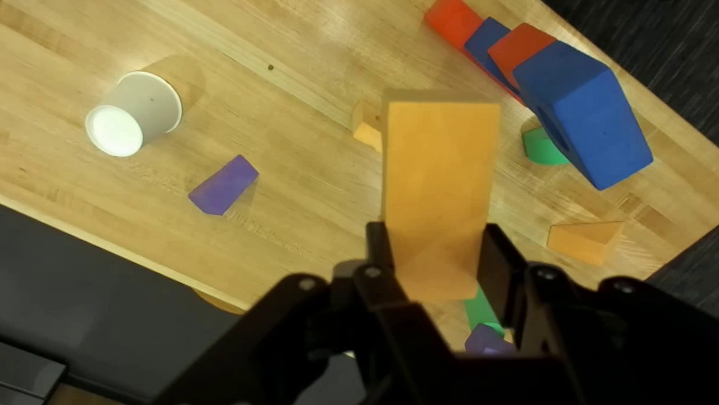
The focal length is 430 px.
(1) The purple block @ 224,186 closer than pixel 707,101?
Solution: Yes.
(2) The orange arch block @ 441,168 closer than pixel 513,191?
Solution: Yes.
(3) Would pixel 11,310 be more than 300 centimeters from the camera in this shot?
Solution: No.
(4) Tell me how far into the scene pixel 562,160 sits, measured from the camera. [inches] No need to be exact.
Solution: Roughly 21 inches from the viewpoint.
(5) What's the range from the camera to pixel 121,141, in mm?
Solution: 460 millimeters, roughly.
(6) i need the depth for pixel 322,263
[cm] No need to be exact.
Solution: About 67 centimeters.
